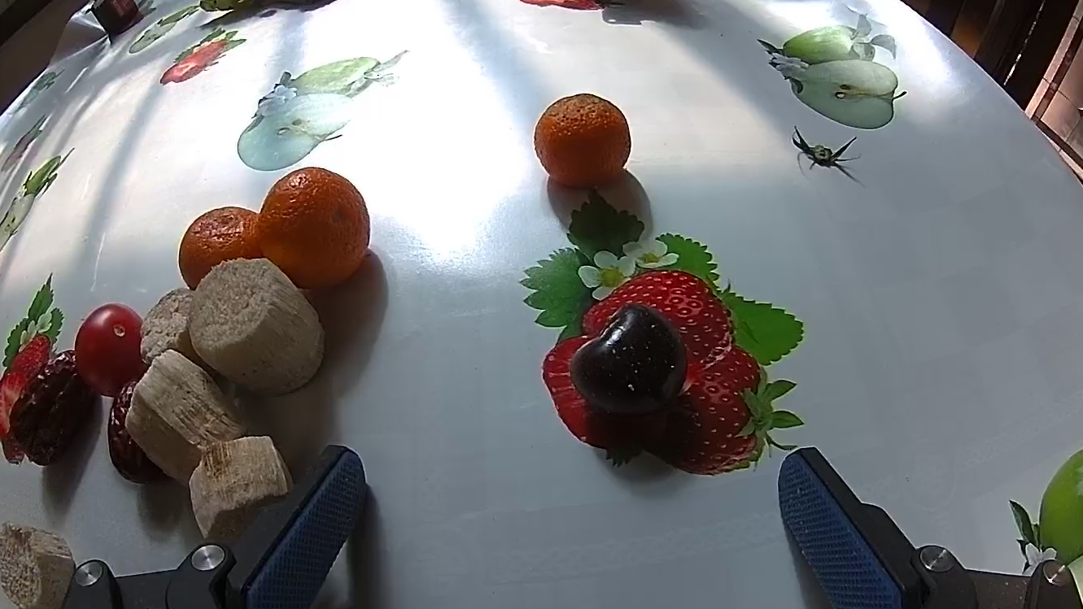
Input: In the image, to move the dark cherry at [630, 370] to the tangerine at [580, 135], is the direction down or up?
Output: Up
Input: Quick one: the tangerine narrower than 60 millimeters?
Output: Yep
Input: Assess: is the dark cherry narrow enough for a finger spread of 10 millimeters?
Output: Nope
